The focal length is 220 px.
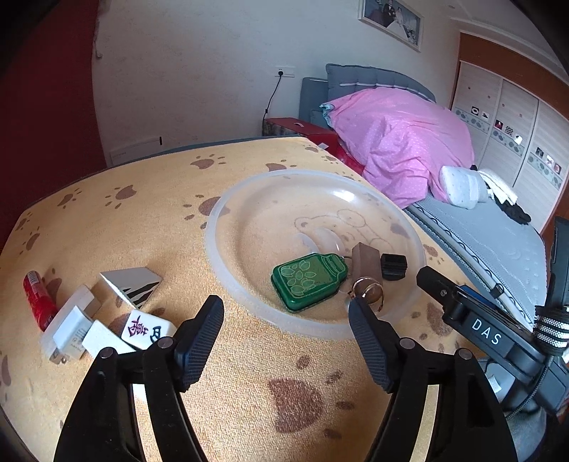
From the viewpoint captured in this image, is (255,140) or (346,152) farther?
(346,152)

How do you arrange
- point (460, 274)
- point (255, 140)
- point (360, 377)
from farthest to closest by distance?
point (255, 140)
point (460, 274)
point (360, 377)

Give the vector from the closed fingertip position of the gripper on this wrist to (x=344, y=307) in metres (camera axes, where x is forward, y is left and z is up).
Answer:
(0.051, -0.053, -0.023)

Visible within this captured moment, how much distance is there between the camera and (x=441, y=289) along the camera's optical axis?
126 mm

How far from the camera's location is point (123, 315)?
148 millimetres

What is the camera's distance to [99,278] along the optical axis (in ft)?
0.546

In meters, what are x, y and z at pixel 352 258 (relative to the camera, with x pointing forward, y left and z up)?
(0.215, -0.068, -0.017)

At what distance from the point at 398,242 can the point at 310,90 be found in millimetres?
1647

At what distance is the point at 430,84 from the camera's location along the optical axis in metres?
1.838

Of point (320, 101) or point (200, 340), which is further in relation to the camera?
point (320, 101)

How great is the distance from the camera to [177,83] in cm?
102.9

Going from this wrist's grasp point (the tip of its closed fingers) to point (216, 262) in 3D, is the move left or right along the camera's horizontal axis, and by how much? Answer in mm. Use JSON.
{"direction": "left", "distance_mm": 53}

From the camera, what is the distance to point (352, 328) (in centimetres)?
10.4

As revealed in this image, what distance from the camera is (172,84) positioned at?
3.324ft

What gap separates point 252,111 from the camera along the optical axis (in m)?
1.400

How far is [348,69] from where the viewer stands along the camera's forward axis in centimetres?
124.5

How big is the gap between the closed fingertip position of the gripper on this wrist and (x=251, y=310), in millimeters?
26

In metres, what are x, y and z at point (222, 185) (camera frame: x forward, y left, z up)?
(0.300, 0.090, 0.080)

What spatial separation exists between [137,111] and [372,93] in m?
1.675

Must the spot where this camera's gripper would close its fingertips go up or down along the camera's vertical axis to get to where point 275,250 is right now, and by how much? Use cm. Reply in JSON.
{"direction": "up", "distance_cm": 2.5}

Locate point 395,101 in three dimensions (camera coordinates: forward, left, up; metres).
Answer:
(1.112, -0.743, 0.940)

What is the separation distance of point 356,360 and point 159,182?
348mm

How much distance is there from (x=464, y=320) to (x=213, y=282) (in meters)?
0.196

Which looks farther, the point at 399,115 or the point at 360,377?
the point at 399,115

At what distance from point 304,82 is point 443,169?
1.199 meters

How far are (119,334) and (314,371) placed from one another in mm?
163

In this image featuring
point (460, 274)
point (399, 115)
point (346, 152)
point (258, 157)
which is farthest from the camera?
point (346, 152)
